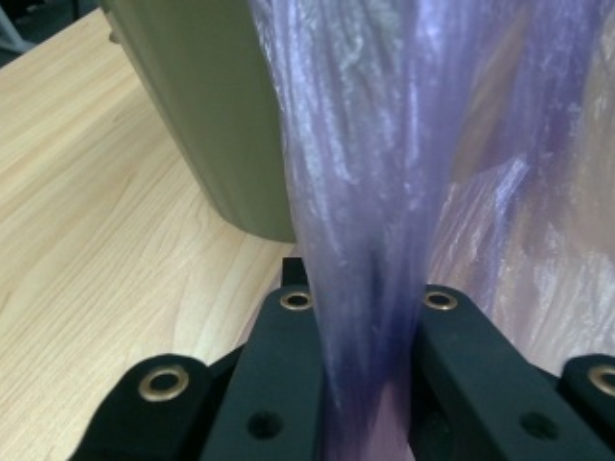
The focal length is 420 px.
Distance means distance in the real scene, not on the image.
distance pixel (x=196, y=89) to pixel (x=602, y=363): 166 millimeters
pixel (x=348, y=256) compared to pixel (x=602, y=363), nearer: pixel (x=602, y=363)
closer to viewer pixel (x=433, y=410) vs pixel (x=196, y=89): pixel (x=433, y=410)
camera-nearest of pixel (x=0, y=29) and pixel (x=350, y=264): pixel (x=350, y=264)
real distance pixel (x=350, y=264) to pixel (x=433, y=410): 31 millimeters
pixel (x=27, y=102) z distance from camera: 383 millimeters
